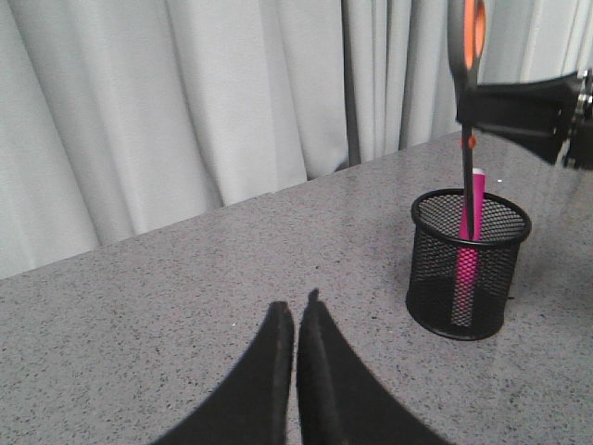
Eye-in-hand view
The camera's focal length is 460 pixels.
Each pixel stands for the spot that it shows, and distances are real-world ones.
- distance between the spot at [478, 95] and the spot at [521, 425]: 22 cm
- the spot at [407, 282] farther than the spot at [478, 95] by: 13 cm
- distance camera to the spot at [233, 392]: 7 cm
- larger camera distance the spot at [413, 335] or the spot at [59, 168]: the spot at [59, 168]
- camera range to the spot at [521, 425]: 31 cm
